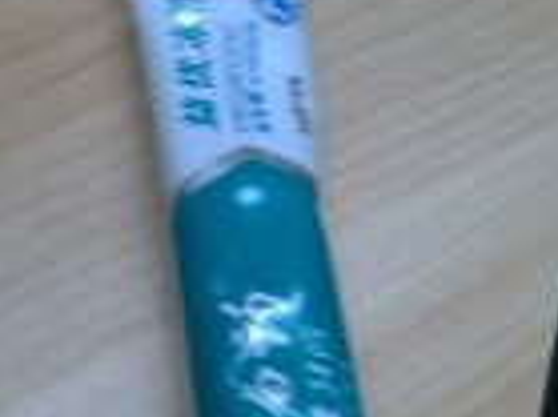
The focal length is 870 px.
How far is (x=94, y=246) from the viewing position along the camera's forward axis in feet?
0.627

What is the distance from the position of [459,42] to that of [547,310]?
0.227ft

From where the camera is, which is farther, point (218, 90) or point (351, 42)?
point (351, 42)

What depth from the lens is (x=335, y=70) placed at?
0.726 feet

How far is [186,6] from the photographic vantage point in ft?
0.663

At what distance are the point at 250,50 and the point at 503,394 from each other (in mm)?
92

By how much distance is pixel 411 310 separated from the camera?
19.9 centimetres

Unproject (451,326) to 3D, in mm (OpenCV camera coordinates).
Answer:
(36, 26, 199)

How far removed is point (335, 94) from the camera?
218mm

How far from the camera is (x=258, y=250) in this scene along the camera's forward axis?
0.568 ft

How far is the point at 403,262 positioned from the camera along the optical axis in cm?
20.3

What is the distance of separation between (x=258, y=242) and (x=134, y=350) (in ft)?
0.119

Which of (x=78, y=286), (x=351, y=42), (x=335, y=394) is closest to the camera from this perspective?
(x=335, y=394)

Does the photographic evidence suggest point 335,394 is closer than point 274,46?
Yes

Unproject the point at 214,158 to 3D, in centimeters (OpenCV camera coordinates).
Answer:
(-1.4, -1.0, 18.3)

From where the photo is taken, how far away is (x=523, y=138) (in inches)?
8.75

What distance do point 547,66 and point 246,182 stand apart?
91 millimetres

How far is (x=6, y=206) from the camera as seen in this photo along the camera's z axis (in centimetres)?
19.1

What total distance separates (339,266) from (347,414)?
4.4 centimetres

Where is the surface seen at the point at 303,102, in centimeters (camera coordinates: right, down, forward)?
(0.4, -2.4, 20.3)

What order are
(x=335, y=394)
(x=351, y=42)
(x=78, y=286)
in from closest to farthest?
(x=335, y=394)
(x=78, y=286)
(x=351, y=42)

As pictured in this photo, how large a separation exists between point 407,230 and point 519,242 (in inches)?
0.97
